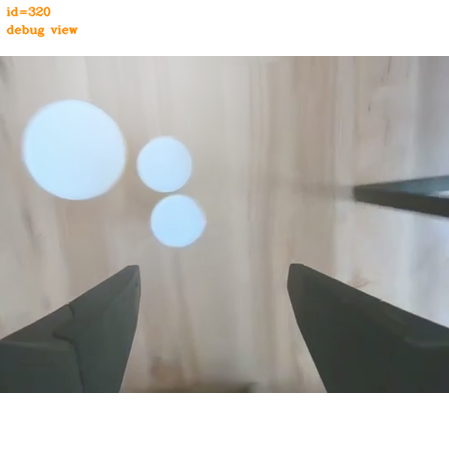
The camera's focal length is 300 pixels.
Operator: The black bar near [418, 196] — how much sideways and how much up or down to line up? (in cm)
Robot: 10.0 cm right, then 1.7 cm up
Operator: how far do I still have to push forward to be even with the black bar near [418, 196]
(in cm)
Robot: 4.7 cm
